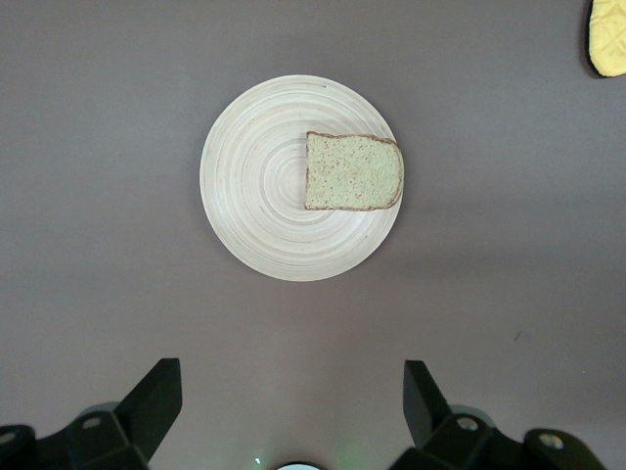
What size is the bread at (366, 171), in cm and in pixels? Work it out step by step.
True span ≈ 14.1 cm
Opposite edges: (306, 170), (403, 173)
Span in the image = √((403 - 306)² + (173 - 170)²) = 97 px
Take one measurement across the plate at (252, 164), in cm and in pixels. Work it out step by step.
True span ≈ 30.4 cm
Opposite edges: (289, 75), (308, 280)
Span in the image = √((308 - 289)² + (280 - 75)²) = 206 px
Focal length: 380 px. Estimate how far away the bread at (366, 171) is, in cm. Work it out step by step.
Distance = focal length × true span / span in the image = 380 × 14.1 / 97 = 55.2 cm
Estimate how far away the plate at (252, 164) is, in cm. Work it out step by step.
Distance = focal length × true span / span in the image = 380 × 30.4 / 206 = 56.1 cm
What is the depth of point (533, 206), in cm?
60.0
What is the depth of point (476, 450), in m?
0.094
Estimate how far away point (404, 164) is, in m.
0.593
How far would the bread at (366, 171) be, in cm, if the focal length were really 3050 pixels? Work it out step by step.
Distance = focal length × true span / span in the image = 3050 × 14.1 / 97 = 443.4 cm
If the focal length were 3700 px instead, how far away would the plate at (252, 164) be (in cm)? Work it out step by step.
Distance = focal length × true span / span in the image = 3700 × 30.4 / 206 = 546.0 cm
